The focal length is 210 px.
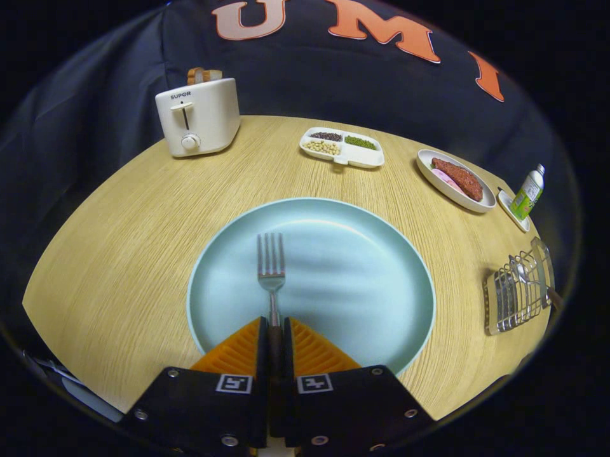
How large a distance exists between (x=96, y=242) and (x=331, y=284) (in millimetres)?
283

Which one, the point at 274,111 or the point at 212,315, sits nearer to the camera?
the point at 212,315

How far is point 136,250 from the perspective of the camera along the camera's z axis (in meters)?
0.166

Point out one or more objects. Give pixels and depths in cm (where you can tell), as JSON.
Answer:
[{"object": "small green-labelled bottle", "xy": [528, 192]}, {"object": "oval dish", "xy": [455, 181]}, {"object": "wooden tabletop", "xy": [118, 266], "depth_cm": 14.7}, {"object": "cream toaster", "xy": [197, 117], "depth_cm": 25.5}, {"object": "holder", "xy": [518, 295]}, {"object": "plate", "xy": [372, 304], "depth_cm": 15.6}]

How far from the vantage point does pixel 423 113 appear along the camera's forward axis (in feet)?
1.543

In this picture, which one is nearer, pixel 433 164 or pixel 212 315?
pixel 212 315

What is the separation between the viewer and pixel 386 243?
195mm

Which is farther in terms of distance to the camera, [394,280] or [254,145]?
[254,145]

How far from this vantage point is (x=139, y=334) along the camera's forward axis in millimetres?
106

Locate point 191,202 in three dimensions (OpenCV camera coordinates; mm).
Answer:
(-139, -39, 230)

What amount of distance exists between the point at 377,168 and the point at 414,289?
0.259 m

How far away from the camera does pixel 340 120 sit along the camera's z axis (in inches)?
22.54

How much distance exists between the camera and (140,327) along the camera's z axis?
0.364ft

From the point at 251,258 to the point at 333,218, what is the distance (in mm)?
95

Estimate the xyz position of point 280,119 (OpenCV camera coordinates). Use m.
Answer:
(-0.057, -0.351, 0.507)

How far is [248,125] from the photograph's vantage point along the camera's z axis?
46.2 cm

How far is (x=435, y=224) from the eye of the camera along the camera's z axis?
25.2 cm

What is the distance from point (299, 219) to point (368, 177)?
17.1 centimetres
